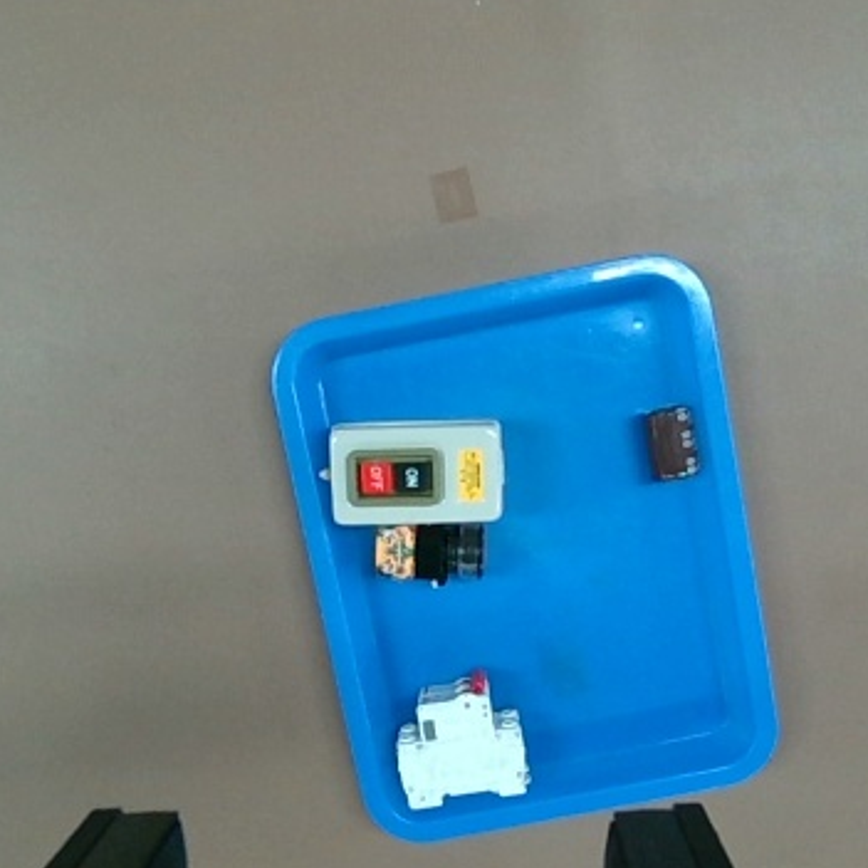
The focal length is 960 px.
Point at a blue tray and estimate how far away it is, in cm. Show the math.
Pixel: (612, 624)
Opposite edges: (480, 290), (584, 811)
Span in the image = sqrt((584 - 480)^2 + (811 - 290)^2) = 531 px
Physical span: about 32.8 cm
Distance from the camera = focal length * physical span / span in the image = 960 * 32.8 / 531 = 59.3 cm
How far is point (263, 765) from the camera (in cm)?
63.2
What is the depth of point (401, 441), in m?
0.548
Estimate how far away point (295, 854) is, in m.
0.641
